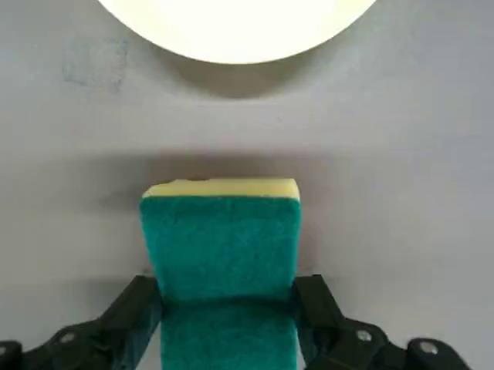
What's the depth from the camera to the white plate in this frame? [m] 0.132 m.
